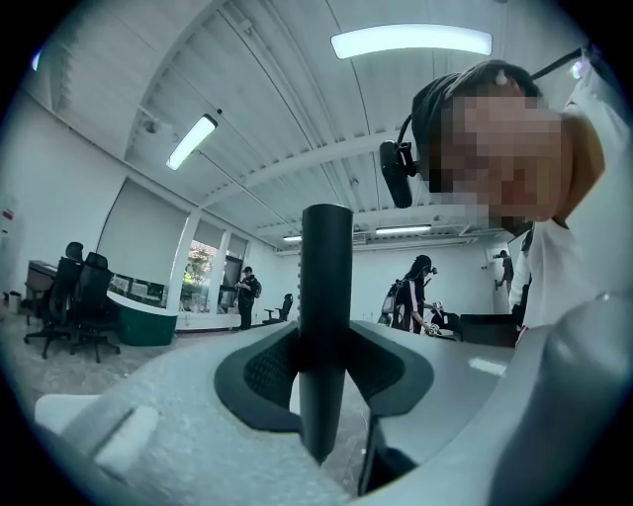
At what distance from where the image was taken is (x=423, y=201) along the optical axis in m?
2.409

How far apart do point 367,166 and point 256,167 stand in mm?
1618

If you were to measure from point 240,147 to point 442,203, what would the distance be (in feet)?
11.626

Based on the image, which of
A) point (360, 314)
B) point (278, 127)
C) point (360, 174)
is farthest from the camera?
point (360, 314)

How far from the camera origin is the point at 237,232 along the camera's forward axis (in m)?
3.846

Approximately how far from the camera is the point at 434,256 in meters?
3.453

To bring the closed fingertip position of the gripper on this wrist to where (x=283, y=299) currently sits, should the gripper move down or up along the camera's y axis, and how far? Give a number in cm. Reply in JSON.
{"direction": "down", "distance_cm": 160.1}

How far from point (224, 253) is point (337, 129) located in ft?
11.701

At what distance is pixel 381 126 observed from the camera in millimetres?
1272

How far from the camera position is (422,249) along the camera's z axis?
3.618 meters

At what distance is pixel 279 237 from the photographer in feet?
14.670

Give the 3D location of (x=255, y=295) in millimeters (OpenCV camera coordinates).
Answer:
(-1569, 1170, 3497)

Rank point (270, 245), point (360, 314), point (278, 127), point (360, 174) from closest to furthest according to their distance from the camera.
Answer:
point (278, 127), point (360, 174), point (360, 314), point (270, 245)

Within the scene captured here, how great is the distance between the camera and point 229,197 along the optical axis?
2.707 metres

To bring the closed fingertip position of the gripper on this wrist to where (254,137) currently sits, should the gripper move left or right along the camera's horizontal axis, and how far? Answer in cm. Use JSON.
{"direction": "left", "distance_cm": 78.7}

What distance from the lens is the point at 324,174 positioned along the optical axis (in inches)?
82.67

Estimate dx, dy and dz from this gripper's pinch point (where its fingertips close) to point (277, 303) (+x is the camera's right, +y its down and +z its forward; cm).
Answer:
(-136.3, 176.1, 459.7)

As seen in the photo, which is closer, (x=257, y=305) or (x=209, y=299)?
(x=209, y=299)

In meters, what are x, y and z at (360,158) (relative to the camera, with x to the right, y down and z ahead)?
(0.562, -1.212, 1.763)

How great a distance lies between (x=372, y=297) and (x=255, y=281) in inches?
121.18

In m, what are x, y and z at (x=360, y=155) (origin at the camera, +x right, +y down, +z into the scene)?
(0.552, -1.229, 1.719)

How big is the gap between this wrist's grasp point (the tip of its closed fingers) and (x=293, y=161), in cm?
207.6

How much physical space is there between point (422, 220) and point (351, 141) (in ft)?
8.537

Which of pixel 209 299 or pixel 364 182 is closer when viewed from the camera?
pixel 364 182

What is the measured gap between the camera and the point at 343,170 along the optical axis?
1998 mm

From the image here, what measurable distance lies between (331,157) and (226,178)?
1.831 m

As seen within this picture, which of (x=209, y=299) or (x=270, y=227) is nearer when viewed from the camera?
(x=209, y=299)
